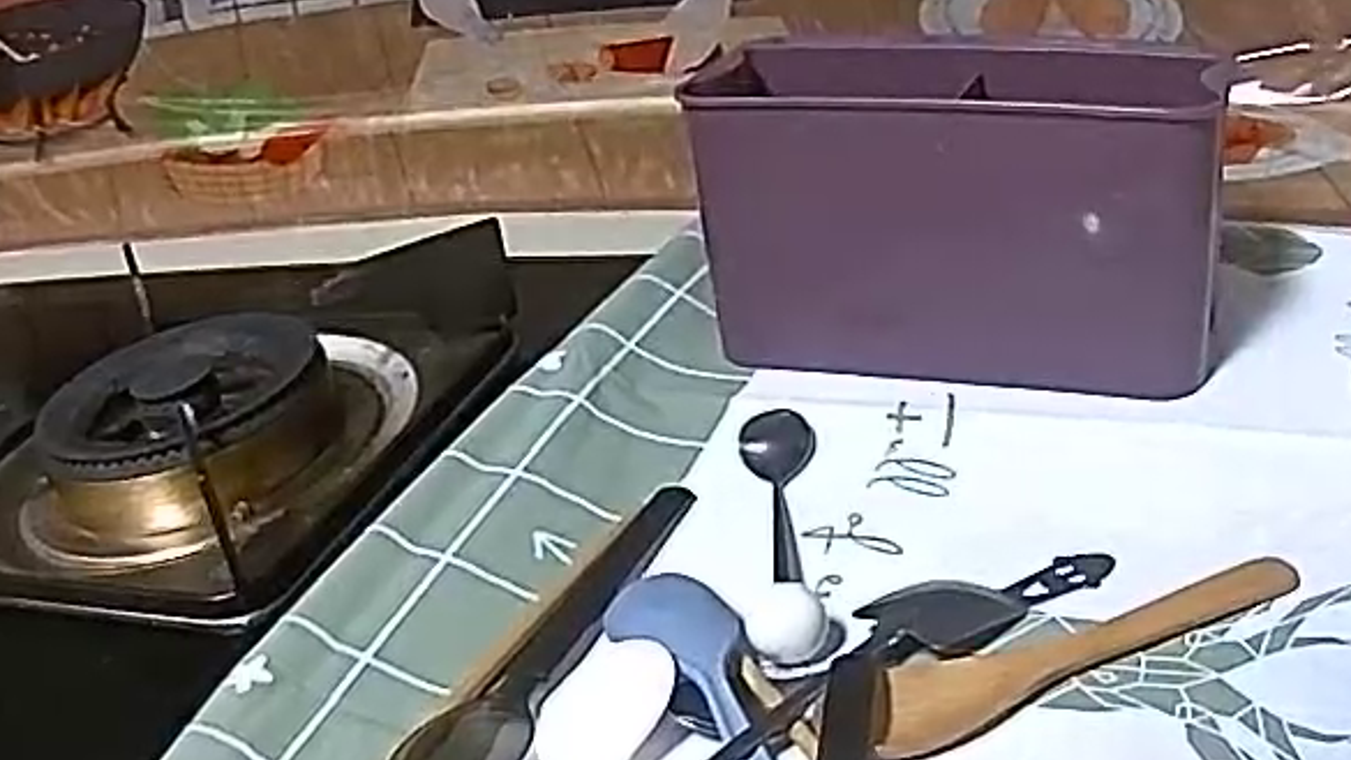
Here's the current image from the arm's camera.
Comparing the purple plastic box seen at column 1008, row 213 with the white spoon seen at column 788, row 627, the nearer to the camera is the white spoon.
